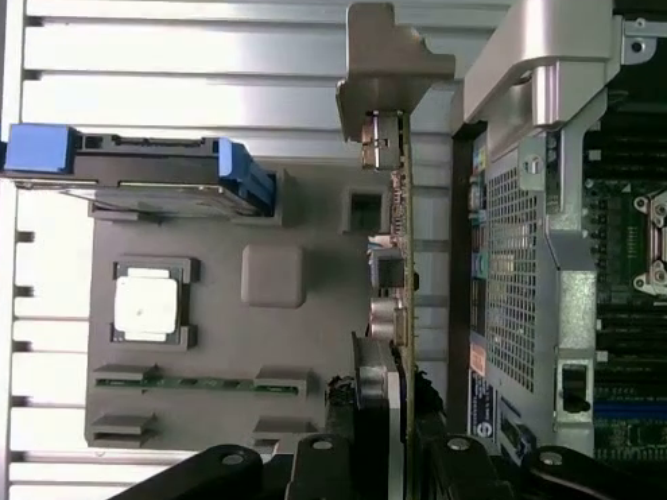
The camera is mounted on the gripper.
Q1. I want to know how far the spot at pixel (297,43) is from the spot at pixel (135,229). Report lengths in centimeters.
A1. 17.7

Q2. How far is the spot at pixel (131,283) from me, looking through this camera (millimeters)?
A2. 367

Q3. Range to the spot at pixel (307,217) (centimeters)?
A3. 37.8

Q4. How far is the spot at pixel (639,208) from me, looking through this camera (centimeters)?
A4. 35.9

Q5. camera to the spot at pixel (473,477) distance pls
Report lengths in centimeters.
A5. 9.2

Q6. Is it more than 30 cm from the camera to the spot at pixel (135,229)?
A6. Yes.

